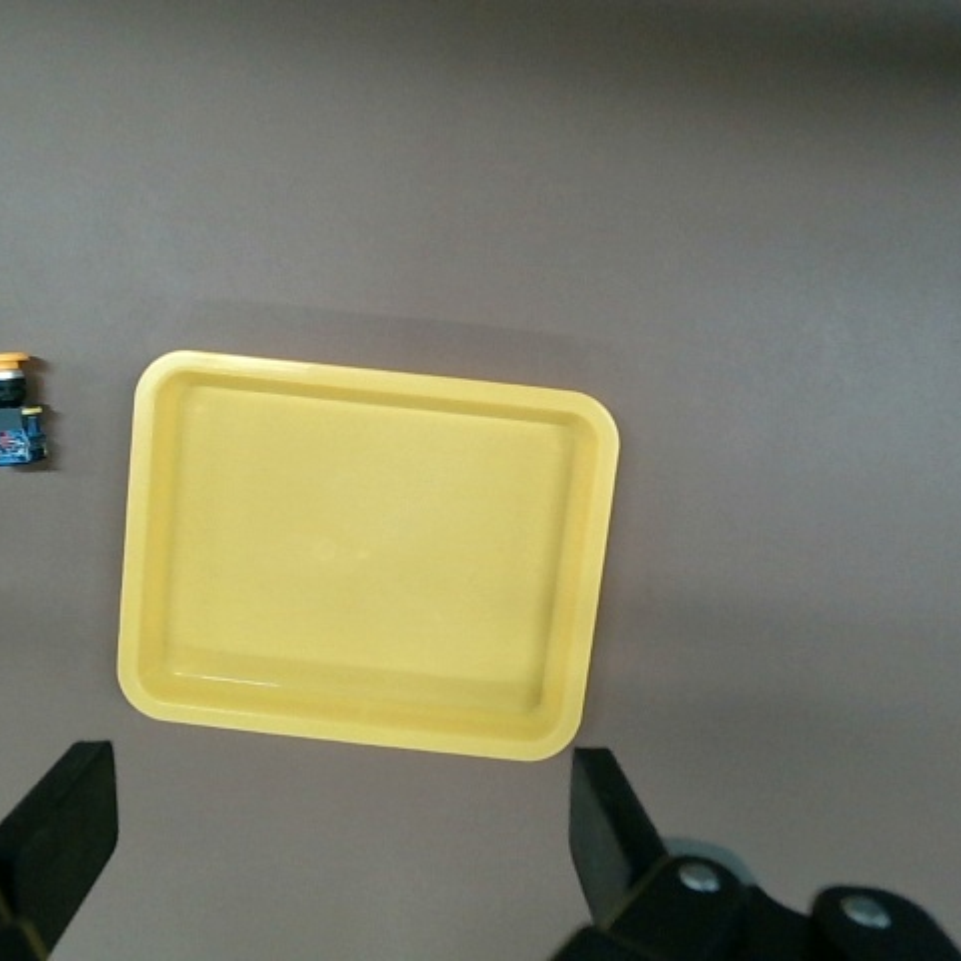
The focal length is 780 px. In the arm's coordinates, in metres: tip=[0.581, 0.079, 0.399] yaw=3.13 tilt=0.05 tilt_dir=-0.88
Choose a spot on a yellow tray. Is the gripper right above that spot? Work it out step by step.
Yellow tray: at (369, 431)
Going straight down, the gripper lands at: (402, 523)
Error right in the image ≈ -0.022 m
Error up in the image ≈ 0.067 m
Image right, in the arm's axes = (cos(yaw), sin(yaw)) = (cos(3.13), sin(3.13)) = (-1.000, 0.012)
Image up, in the arm's axes = (-sin(yaw), cos(yaw)) = (-0.012, -1.000)
Move = error right × image right + error up × image up = -0.022 × (-1.000, 0.012) + 0.067 × (-0.012, -1.000) = (0.021, -0.067) m
Target = tip + move = (0.581, 0.079) + (0.021, -0.067) = (0.602, 0.012) m
Length of the move = √(0.021² + (-0.067)²) = 0.070 m
Lined up (within 0.02 m)? 0.070 ≥ 0.02, so no
